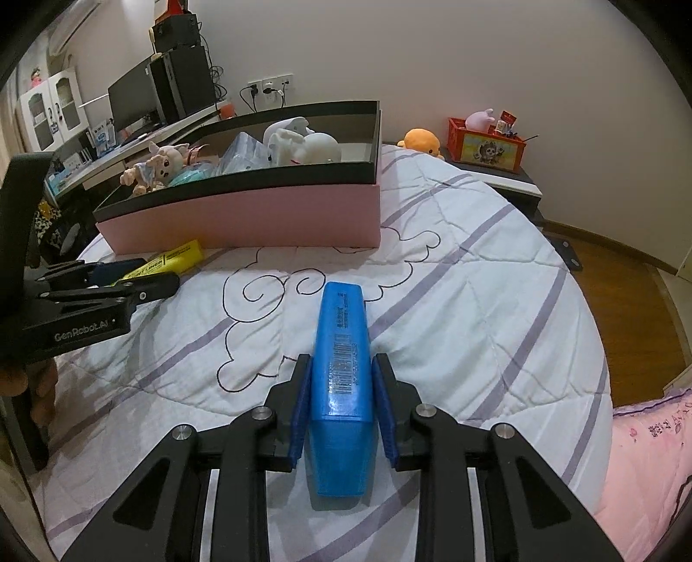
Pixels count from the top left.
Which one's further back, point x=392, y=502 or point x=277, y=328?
point x=277, y=328
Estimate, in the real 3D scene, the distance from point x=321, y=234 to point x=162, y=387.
~135 mm
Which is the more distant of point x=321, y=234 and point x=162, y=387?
point x=321, y=234
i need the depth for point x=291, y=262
~169 mm
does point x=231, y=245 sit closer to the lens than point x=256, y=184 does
no
